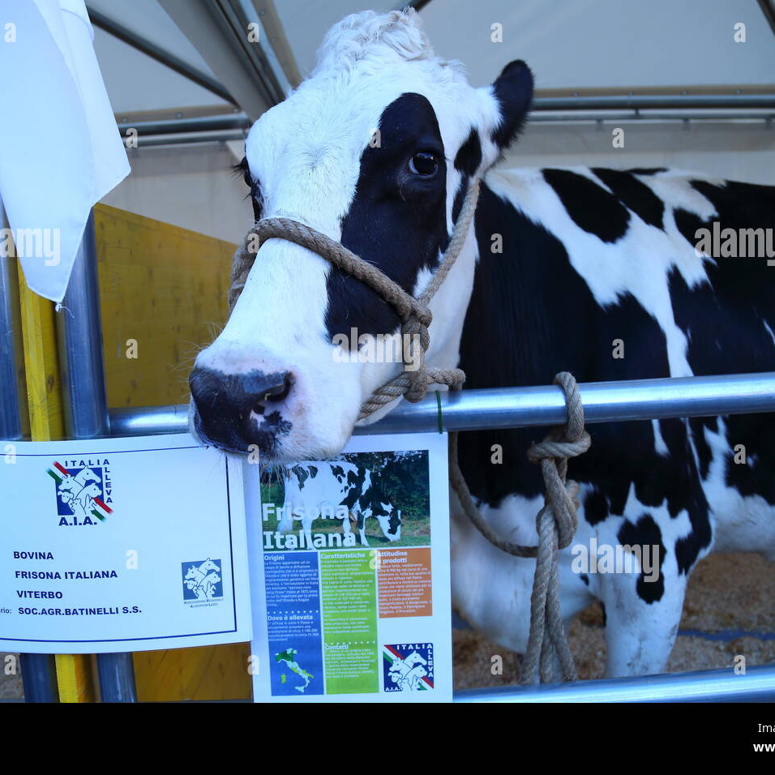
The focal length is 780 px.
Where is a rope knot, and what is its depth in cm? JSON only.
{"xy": [558, 448], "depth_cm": 88.8}
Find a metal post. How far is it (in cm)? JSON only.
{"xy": [4, 347], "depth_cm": 82.6}
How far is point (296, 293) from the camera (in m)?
0.87
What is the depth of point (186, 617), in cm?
85.3
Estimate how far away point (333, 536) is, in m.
0.88
